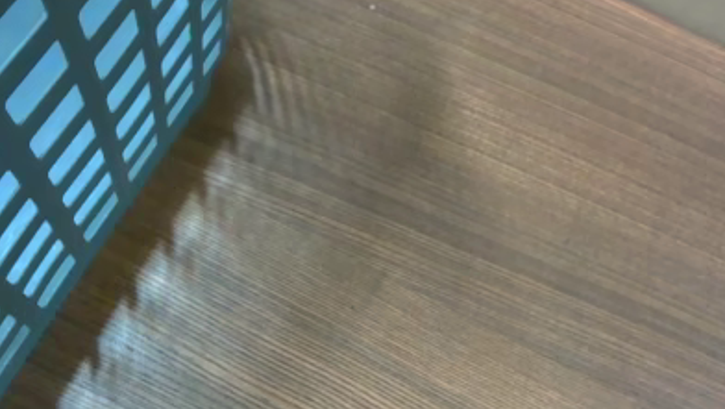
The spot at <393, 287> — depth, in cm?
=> I'd say 34.4 cm.
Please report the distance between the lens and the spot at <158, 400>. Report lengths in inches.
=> That's 11.8 in.
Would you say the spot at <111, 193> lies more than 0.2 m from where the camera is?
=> yes
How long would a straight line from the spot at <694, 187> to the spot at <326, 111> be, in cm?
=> Straight line: 24.8 cm.
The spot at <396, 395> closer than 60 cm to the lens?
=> yes
